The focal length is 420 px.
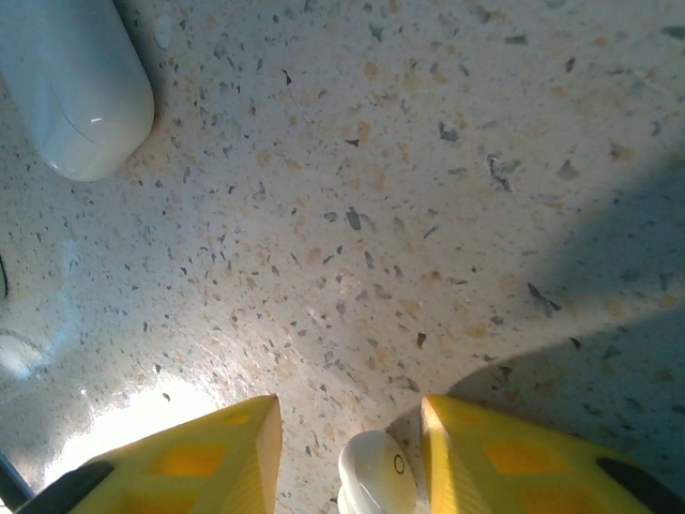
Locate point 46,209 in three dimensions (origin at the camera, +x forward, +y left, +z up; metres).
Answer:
(0.166, 0.119, 0.021)

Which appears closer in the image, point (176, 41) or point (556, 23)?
point (556, 23)

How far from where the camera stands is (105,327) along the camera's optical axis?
6.40 inches

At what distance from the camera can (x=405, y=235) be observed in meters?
0.085

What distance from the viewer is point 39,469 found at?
0.821 feet

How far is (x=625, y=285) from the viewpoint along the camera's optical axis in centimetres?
6.7

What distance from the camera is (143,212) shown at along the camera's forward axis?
0.131m

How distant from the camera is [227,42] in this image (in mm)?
98

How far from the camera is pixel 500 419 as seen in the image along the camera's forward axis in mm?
77

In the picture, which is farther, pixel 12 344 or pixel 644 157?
pixel 12 344

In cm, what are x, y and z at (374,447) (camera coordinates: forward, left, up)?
(9.3, -0.7, -4.2)

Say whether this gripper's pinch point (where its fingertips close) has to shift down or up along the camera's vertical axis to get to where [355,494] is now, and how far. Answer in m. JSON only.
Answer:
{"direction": "down", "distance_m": 0.017}

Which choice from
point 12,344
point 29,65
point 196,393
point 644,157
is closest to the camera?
point 644,157

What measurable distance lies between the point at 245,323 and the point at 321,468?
45 millimetres

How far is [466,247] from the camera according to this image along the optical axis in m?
0.079

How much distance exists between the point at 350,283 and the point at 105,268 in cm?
10.5

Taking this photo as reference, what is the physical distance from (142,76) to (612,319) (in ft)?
0.393

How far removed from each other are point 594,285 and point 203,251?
0.097 m

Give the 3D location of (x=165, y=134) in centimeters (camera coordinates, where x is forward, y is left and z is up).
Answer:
(11.7, 5.0, 3.6)

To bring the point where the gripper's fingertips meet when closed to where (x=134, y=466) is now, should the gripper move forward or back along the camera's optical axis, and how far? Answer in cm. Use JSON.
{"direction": "back", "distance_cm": 3.1}

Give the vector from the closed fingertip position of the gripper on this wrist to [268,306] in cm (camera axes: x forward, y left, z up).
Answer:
(1.9, 2.2, 2.3)

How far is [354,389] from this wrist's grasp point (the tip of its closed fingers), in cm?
1.0

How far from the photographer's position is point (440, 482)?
75 mm

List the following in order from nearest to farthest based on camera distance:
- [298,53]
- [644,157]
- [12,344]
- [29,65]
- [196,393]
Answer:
[644,157], [298,53], [29,65], [196,393], [12,344]

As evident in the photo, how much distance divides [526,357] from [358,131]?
55mm

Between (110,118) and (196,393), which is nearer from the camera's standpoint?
(110,118)

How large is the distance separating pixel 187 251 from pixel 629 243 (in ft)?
0.356
